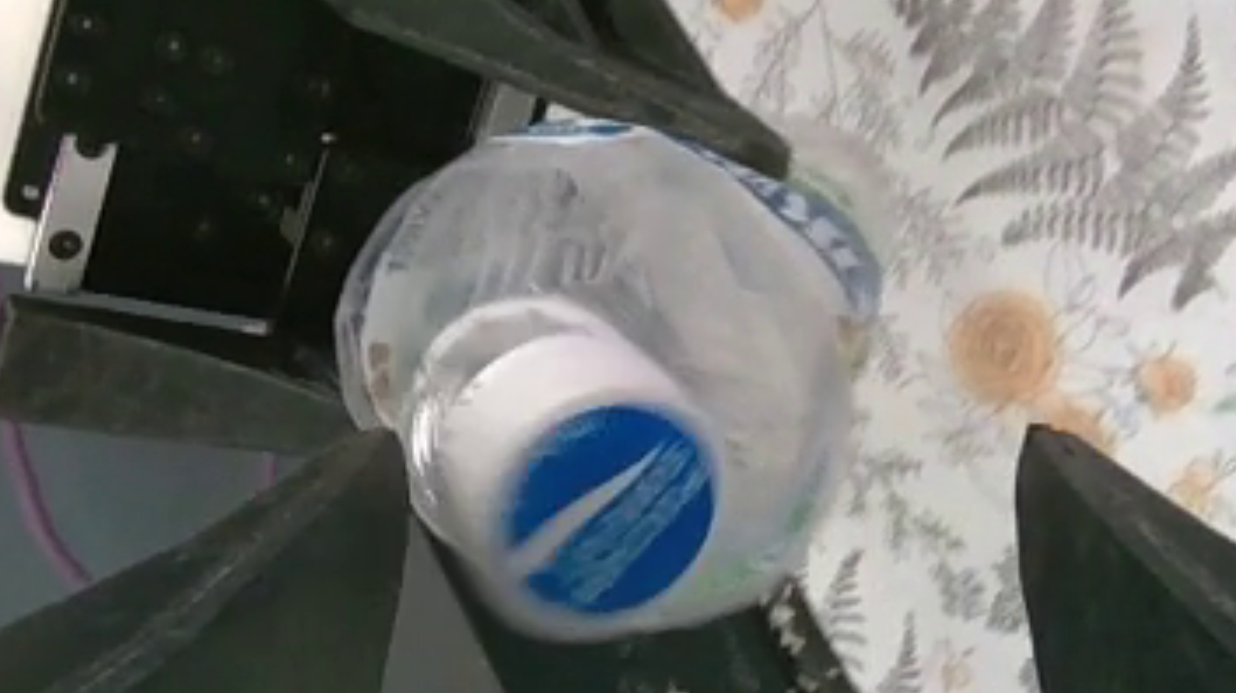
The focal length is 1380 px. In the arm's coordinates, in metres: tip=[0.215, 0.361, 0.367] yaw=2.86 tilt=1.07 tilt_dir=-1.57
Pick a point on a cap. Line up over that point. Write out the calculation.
Cap: pixel (572, 467)
Spot straight below the gripper: (745, 458)
Offset right in the image ≈ -0.015 m
Offset up in the image ≈ -0.001 m
Image right, in the arm's axes = (cos(yaw), sin(yaw)) = (cos(2.86), sin(2.86)) = (-0.961, 0.278)
Image up, in the arm's axes = (-sin(yaw), cos(yaw)) = (-0.278, -0.961)
Move = offset right × image right + offset up × image up = -0.015 × (-0.961, 0.278) + (-0.001) × (-0.278, -0.961) = (0.015, -0.003) m
New position = tip + move = (0.215, 0.361) + (0.015, -0.003) = (0.230, 0.358) m
Distance to move = √(0.015² + (-0.003)²) = 0.015 m
Lined up before moving (within 0.02 m)? 0.015 < 0.02, so yes
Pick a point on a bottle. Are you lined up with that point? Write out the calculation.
Bottle: pixel (603, 327)
Spot straight below the gripper: (745, 458)
Offset right in the image ≈ -0.018 m
Offset up in the image ≈ 0.016 m
Image right, in the arm's axes = (cos(yaw), sin(yaw)) = (cos(2.86), sin(2.86)) = (-0.961, 0.278)
Image up, in the arm's axes = (-sin(yaw), cos(yaw)) = (-0.278, -0.961)
Move = offset right × image right + offset up × image up = -0.018 × (-0.961, 0.278) + 0.016 × (-0.278, -0.961) = (0.013, -0.020) m
New position = tip + move = (0.215, 0.361) + (0.013, -0.020) = (0.228, 0.341) m
Distance to move = √(0.013² + (-0.020)²) = 0.024 m
Lined up (within 0.02 m)? 0.024 ≥ 0.02, so no
